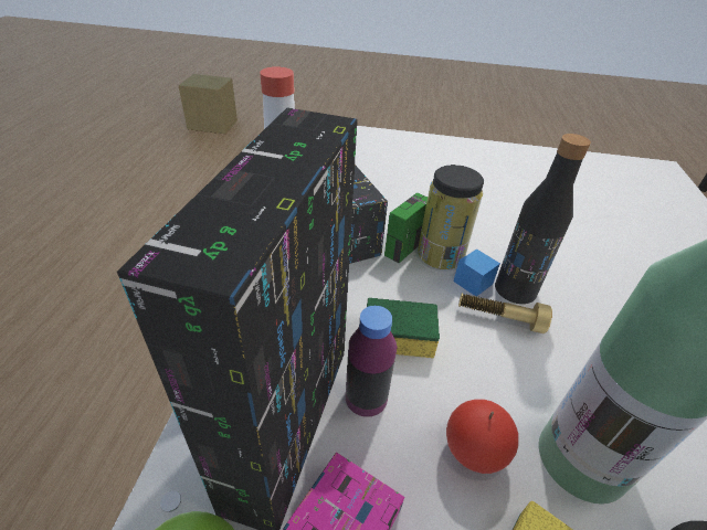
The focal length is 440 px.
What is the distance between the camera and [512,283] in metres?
0.604

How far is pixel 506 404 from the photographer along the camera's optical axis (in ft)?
1.633

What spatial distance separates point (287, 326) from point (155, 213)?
7.191ft

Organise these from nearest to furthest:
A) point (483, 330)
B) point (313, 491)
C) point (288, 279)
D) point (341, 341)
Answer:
point (288, 279) < point (313, 491) < point (341, 341) < point (483, 330)

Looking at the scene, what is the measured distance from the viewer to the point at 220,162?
2.648m

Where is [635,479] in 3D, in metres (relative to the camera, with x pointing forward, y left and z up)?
(0.389, -0.248, -0.189)

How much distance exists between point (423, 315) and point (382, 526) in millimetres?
239

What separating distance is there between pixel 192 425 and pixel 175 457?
184 millimetres

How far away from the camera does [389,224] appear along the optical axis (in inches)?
25.30

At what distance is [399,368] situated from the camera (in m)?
0.528

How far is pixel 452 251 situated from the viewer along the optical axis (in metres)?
0.636

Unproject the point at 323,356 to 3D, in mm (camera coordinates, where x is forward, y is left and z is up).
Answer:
(413, 28, -85)

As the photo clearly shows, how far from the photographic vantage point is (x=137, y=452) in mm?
1322

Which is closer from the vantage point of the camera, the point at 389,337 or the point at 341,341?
the point at 389,337

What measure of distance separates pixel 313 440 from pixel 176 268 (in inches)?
12.20

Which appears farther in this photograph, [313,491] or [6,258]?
[6,258]

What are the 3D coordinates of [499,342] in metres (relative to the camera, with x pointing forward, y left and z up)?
(0.565, -0.187, -0.099)

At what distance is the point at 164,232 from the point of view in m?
0.225

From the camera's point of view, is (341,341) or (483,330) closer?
(341,341)

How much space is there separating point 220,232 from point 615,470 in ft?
1.256

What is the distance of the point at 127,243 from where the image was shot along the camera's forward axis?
2.045 meters

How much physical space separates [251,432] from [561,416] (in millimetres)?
298

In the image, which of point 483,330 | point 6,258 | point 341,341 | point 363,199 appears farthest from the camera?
point 6,258
